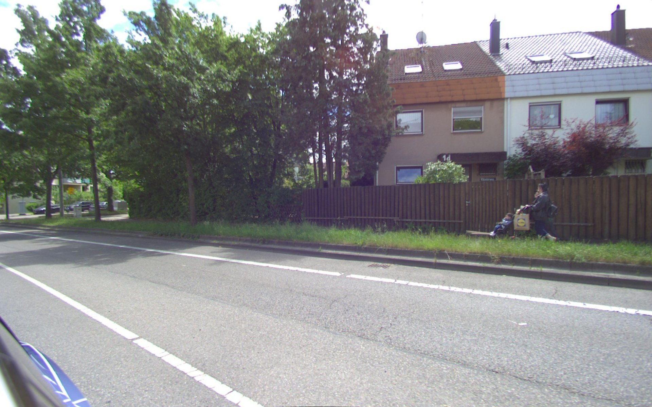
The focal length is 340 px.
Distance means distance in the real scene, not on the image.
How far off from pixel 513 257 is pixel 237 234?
28.9ft

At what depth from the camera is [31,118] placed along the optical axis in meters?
18.9

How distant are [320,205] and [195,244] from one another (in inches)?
210

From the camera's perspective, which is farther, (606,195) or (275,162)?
(275,162)

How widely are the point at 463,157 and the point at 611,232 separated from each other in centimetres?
703

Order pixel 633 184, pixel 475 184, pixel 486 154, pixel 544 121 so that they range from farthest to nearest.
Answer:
pixel 544 121, pixel 486 154, pixel 475 184, pixel 633 184

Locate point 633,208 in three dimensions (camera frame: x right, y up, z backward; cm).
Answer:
(782, -14, -847)

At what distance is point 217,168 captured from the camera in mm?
19445

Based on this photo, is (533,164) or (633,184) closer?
(633,184)

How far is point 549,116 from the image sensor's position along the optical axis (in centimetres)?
1328

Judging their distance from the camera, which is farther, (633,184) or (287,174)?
(287,174)

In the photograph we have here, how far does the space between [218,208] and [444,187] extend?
626 inches

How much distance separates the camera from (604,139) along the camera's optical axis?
11839mm

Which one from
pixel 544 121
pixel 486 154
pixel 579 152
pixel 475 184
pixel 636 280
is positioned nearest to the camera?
pixel 636 280

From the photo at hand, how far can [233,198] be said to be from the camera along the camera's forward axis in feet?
60.3

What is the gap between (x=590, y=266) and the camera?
6.34m

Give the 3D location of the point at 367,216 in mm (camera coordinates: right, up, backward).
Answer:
(1839, -527, -13298)

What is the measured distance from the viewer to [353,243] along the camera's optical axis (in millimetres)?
9460

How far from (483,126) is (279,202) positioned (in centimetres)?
1037

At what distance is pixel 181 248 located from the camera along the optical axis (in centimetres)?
1217

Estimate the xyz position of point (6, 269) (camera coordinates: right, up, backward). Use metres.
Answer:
(-8.00, -1.67, -8.63)

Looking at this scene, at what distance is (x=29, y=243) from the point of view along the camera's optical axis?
15.4m

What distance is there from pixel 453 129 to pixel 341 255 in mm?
10675
